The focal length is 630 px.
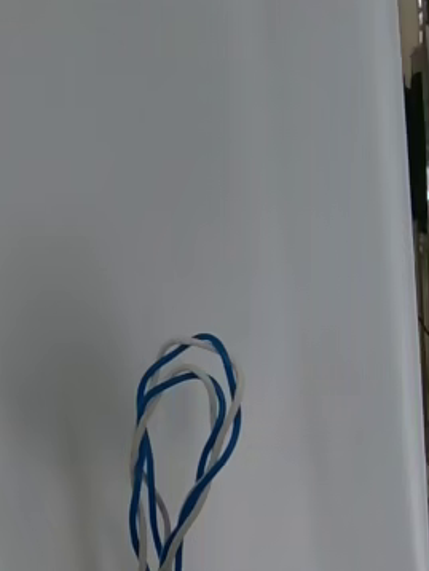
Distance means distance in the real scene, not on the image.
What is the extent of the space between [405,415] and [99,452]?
6.5cm

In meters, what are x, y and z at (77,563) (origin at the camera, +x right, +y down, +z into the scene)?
(-0.031, 0.063, 0.134)

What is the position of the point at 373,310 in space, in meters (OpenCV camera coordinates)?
(0.032, 0.005, 0.130)

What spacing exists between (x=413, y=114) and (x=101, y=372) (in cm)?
7.7

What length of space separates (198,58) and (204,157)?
0.056 ft

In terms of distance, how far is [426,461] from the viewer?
0.137 metres

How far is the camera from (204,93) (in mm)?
119

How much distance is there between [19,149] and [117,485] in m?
0.071

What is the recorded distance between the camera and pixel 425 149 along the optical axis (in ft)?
0.407

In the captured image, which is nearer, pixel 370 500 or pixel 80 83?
pixel 80 83

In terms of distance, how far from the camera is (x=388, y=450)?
0.446ft

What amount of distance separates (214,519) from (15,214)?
0.077m

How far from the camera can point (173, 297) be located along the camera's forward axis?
0.125 meters

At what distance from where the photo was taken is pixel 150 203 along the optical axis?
0.398 feet

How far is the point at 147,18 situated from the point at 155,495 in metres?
0.093

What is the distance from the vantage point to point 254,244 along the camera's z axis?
0.409 feet

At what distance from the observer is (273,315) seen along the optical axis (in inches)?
5.03

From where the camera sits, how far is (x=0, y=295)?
0.399 ft

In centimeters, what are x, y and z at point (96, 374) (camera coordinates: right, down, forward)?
(-2.4, 1.8, 12.6)
